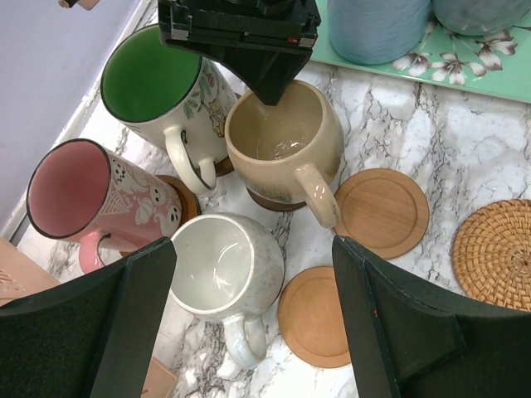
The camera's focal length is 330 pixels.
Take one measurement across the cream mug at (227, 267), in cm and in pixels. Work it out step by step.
Actual span ≈ 10.2 cm
Edges: (227, 212), (227, 347)
Span in the image = 347 − 212 = 135 px
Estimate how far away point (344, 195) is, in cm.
32.4
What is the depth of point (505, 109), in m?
0.310
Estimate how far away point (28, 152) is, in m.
0.442
